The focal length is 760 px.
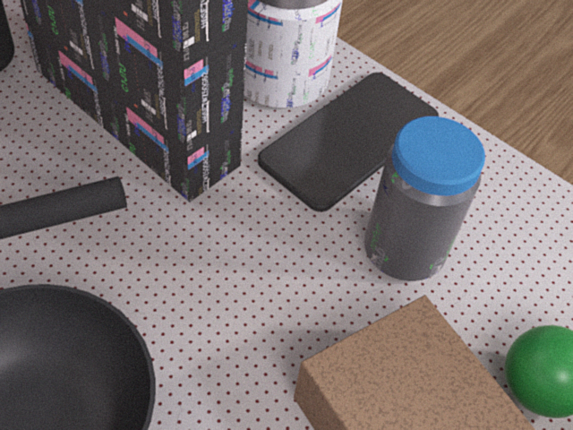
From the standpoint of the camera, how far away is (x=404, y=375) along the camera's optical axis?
1.475 feet

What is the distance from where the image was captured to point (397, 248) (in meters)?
0.520

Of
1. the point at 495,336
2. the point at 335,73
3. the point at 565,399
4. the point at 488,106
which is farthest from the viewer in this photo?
the point at 488,106

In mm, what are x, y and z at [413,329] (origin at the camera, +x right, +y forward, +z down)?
(78, 469, 70)

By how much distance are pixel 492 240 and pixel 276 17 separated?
23.5 cm

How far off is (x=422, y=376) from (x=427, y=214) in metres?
0.102

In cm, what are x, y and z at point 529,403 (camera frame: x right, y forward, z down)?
(15.1, 47.2, 11.7)

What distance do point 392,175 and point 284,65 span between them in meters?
0.165

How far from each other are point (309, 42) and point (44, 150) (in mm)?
224

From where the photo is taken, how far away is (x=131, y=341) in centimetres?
46.6

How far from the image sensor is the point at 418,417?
1.426ft

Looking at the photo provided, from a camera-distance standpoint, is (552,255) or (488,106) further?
(488,106)

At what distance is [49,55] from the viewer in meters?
0.613

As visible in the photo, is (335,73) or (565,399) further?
(335,73)

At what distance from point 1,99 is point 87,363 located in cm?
26.1

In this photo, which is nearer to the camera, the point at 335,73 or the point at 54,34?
the point at 54,34

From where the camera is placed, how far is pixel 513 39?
1876mm

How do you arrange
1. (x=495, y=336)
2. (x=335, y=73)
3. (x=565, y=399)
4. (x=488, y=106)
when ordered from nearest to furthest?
1. (x=565, y=399)
2. (x=495, y=336)
3. (x=335, y=73)
4. (x=488, y=106)

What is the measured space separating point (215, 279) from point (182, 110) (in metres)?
0.122

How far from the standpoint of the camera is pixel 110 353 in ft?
1.573

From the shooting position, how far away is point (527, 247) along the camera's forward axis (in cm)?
58.0

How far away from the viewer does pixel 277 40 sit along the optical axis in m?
0.583

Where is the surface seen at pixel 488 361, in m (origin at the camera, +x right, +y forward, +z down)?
(0.138, 0.520, 0.100)
